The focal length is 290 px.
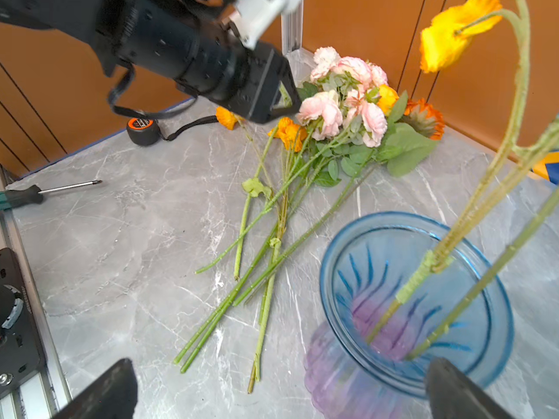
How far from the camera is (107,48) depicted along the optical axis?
201 millimetres

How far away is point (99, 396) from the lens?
79 millimetres

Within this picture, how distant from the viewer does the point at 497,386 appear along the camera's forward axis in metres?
0.326

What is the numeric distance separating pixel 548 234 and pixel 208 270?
504 mm

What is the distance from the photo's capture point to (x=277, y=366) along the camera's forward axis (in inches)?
13.53

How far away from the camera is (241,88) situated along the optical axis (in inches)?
10.81

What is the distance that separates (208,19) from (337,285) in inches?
8.46

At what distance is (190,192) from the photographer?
0.501m

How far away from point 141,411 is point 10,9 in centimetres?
34.9

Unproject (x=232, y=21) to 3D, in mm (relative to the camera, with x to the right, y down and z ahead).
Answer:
(-43, -162, 267)

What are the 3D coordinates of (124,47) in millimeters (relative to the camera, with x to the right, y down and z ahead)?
(-106, -104, 199)

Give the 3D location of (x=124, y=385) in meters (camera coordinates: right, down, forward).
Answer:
(-0.047, 0.050, 0.089)

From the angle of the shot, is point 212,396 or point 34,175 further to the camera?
point 34,175

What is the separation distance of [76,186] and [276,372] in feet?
1.439

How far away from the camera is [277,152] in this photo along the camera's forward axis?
0.556 meters

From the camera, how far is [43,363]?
0.352 m

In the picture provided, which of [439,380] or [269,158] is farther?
[269,158]

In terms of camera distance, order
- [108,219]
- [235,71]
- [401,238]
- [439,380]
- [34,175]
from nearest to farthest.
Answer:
[439,380] < [401,238] < [235,71] < [108,219] < [34,175]

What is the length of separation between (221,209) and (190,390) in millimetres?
241

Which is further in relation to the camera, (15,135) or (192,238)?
(15,135)

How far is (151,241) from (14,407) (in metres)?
0.222

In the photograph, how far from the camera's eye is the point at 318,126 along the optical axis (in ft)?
1.654

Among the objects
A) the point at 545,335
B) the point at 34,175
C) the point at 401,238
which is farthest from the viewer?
the point at 34,175
